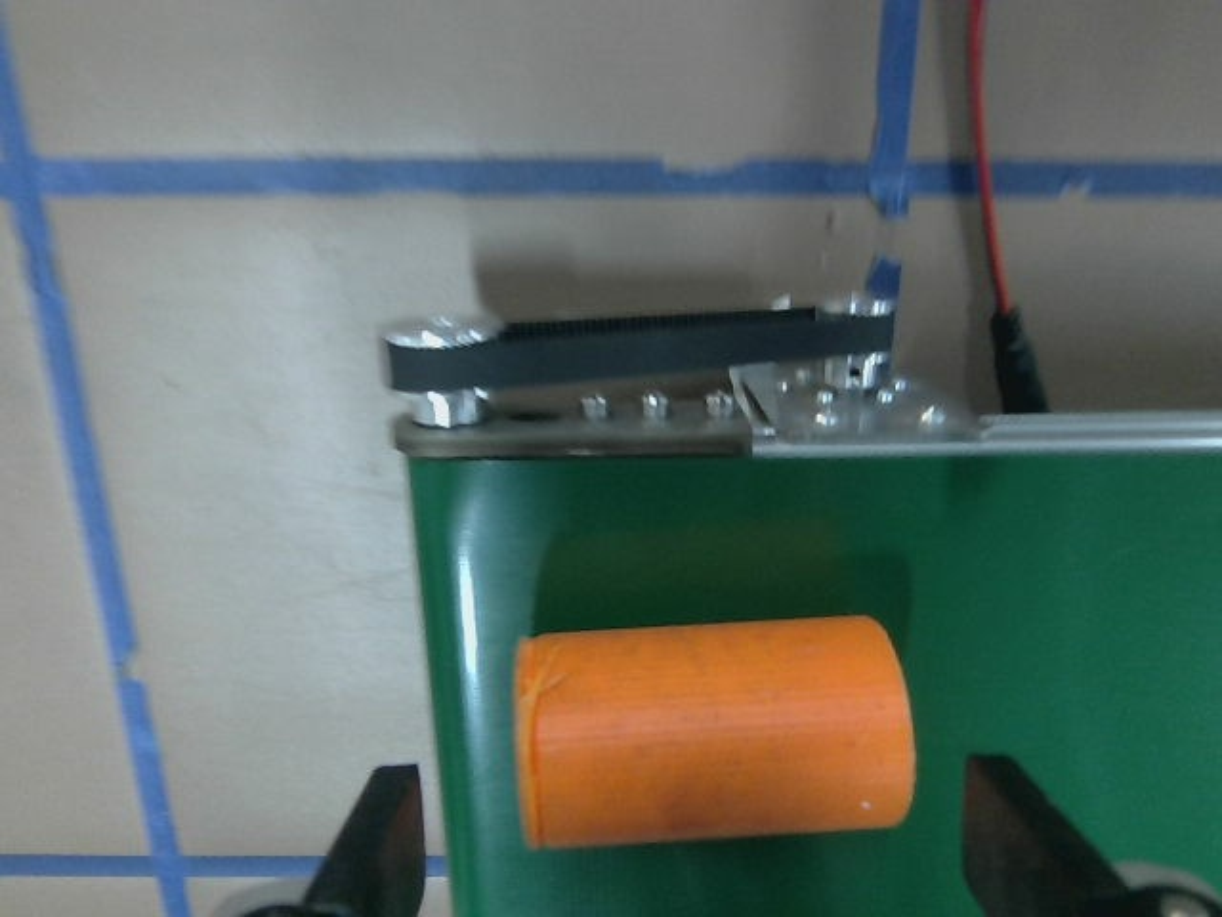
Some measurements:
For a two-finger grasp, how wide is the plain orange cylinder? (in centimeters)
4.6 centimetres
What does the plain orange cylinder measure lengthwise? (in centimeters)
8.3 centimetres
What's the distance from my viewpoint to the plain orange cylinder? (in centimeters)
18.6 centimetres
